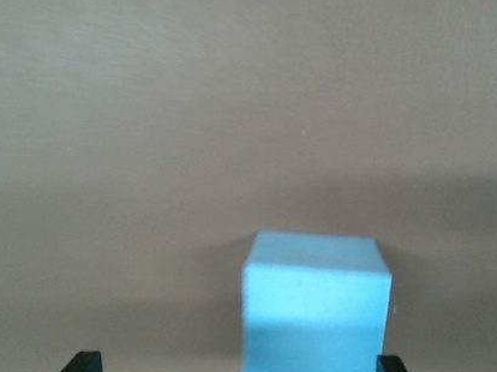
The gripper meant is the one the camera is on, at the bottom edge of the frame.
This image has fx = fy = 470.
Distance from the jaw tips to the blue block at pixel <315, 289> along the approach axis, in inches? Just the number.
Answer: 1.2
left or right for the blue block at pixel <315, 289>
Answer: right
